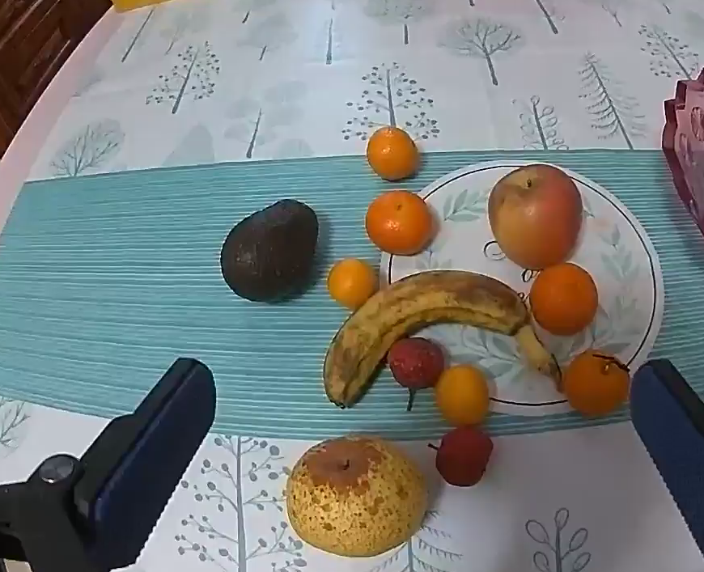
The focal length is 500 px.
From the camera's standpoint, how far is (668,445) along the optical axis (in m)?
0.085

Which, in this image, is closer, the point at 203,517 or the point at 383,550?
the point at 383,550

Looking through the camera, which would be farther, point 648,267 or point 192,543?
point 648,267

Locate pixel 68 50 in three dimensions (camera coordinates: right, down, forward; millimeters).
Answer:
(-1030, -772, 1401)

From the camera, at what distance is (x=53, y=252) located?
0.406 m

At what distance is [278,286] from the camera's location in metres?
0.321

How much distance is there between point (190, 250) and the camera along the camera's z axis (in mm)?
384

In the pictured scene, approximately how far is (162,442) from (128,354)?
285mm

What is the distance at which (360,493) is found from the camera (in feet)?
0.744

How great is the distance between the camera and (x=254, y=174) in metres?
0.414

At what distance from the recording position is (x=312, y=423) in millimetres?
306

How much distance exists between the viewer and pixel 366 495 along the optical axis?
0.741 feet

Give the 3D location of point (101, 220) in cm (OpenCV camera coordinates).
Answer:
(-23.2, -5.3, 41.4)

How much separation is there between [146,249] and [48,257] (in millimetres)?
114

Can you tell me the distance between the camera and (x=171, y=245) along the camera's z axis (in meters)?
0.388

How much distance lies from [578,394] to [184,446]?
0.237m

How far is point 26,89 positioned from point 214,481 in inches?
59.37

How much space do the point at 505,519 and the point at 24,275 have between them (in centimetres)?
44.2

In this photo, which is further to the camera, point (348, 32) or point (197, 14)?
point (197, 14)

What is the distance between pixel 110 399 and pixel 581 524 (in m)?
0.324

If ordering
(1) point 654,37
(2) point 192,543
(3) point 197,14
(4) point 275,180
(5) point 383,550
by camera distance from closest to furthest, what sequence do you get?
(5) point 383,550 → (2) point 192,543 → (4) point 275,180 → (1) point 654,37 → (3) point 197,14

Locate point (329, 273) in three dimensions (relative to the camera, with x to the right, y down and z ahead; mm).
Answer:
(-15, -8, 328)

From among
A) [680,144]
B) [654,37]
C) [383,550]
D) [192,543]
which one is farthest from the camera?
[654,37]
